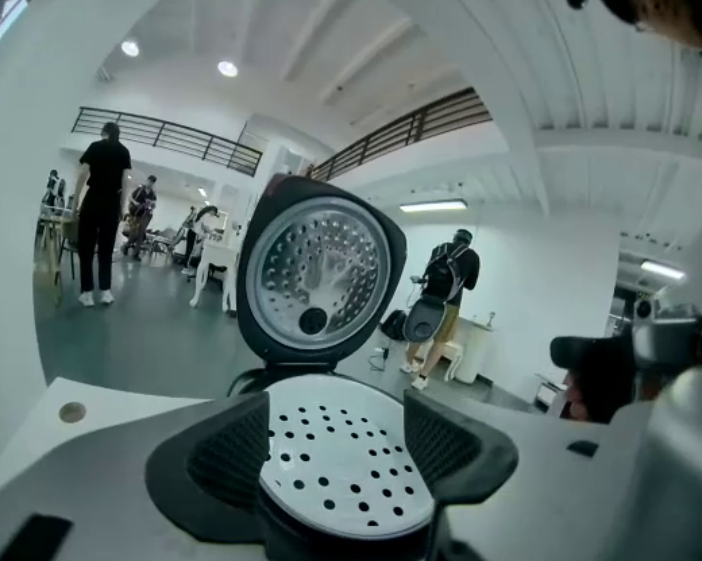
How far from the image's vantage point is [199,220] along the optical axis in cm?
303.5

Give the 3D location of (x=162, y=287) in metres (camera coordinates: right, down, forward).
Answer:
(-2.562, 0.058, 2.149)

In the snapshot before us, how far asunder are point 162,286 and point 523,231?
501.5 centimetres

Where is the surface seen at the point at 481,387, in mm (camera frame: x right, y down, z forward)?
(1674, 1328, 2152)

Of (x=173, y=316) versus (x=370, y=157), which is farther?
(x=370, y=157)

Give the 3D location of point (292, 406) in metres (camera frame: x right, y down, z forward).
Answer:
(-0.081, 0.177, 0.247)

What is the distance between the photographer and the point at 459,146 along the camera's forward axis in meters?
1.95

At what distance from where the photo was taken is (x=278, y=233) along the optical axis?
23.6 centimetres

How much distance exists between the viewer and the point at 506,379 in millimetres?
2054

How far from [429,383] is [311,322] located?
2.19m

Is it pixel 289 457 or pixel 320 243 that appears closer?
pixel 289 457

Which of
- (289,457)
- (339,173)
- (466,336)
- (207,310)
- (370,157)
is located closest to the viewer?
(289,457)

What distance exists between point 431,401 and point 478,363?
2820mm

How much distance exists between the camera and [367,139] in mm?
3724

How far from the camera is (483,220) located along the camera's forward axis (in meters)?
2.79

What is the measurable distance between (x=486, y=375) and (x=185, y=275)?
16.246 feet

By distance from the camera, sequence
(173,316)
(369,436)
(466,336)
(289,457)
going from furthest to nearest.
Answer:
(466,336), (173,316), (369,436), (289,457)

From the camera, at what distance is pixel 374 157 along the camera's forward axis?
11.322ft

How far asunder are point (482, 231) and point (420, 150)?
4.822 ft

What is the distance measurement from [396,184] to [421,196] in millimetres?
550

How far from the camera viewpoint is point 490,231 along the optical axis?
2.68 m

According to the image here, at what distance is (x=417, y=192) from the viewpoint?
3.31 m

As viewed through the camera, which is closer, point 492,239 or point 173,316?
point 173,316
